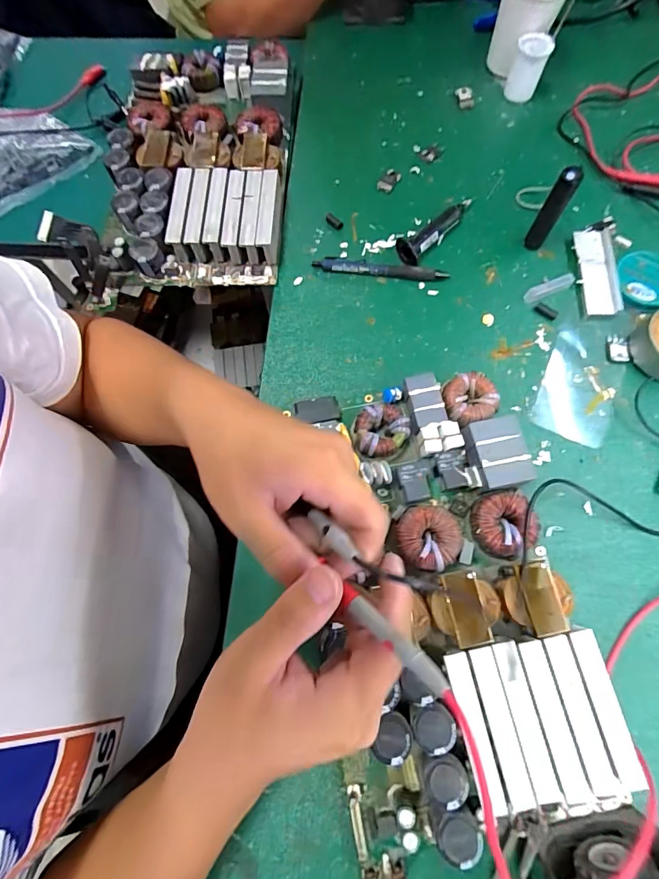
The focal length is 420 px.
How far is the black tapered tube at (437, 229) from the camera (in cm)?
44.3
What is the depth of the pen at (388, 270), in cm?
43.9
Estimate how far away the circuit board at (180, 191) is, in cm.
47.9
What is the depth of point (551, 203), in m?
0.403
